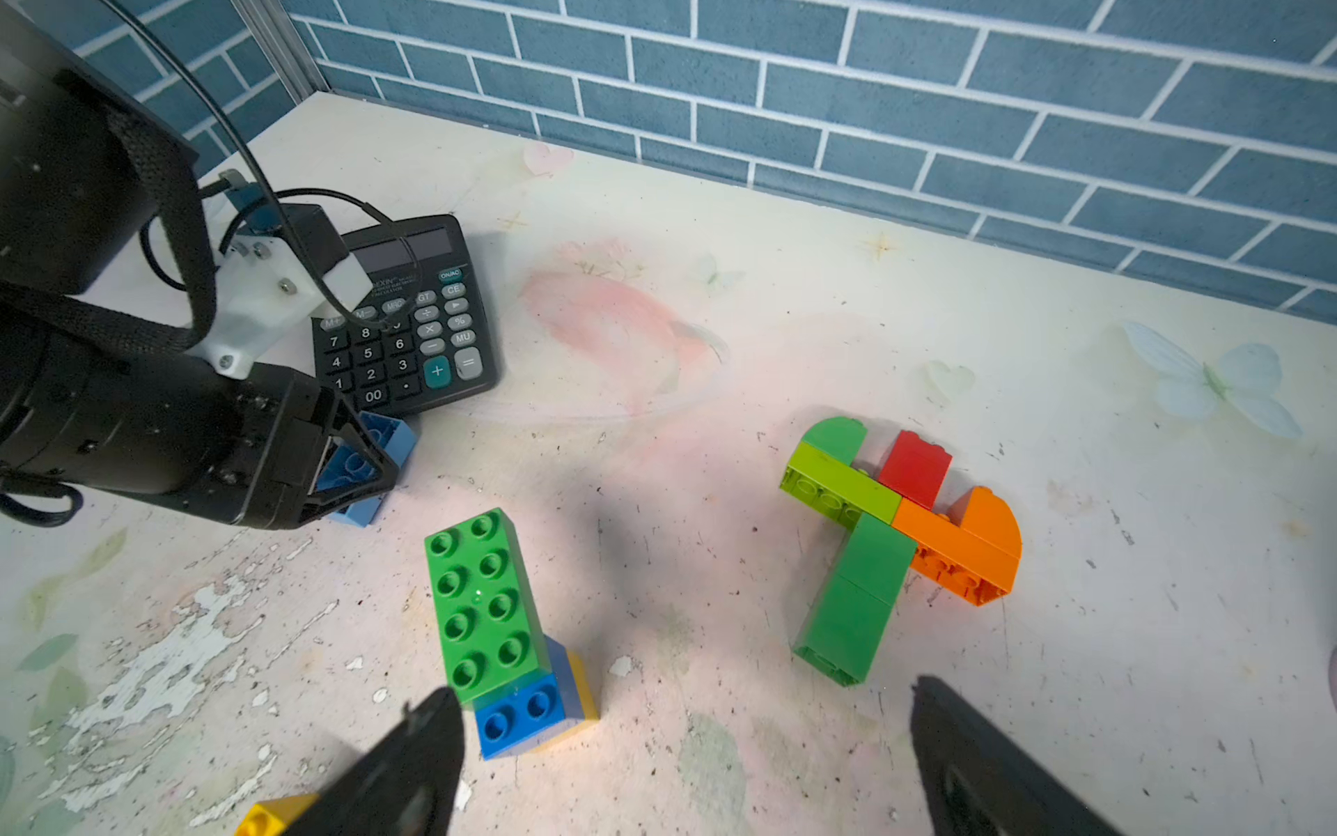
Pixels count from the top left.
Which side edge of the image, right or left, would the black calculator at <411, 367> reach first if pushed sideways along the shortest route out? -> Left
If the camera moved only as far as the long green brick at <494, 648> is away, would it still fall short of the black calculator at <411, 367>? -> Yes
